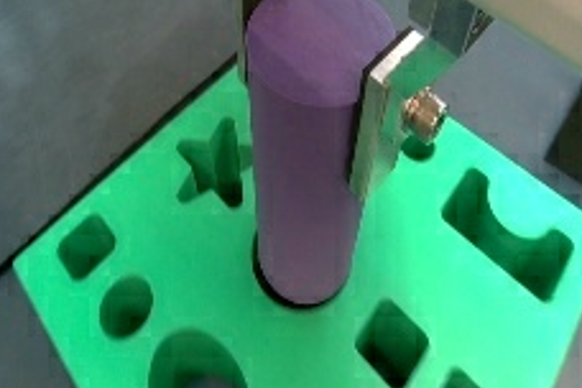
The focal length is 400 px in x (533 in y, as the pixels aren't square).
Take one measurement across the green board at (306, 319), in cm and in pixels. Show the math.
Actual span ≈ 26.9 cm
Edge pixels: (22, 257), (556, 375)
Apparent span = √((556 - 22)² + (375 - 257)²) = 547 px
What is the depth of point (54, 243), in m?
0.218
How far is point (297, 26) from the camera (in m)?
0.127
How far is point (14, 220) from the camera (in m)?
0.266
